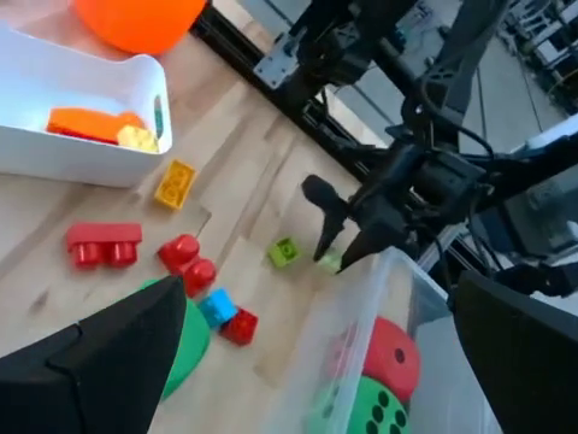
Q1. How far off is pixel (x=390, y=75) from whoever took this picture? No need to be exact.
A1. 103 cm

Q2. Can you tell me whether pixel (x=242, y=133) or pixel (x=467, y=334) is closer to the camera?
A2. pixel (x=467, y=334)

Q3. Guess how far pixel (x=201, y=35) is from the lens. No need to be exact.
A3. 64 cm

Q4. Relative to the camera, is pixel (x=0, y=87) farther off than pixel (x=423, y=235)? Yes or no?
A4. no

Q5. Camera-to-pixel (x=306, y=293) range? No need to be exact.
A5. 53 cm

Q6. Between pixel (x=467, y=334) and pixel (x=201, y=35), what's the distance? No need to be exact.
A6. 66 cm

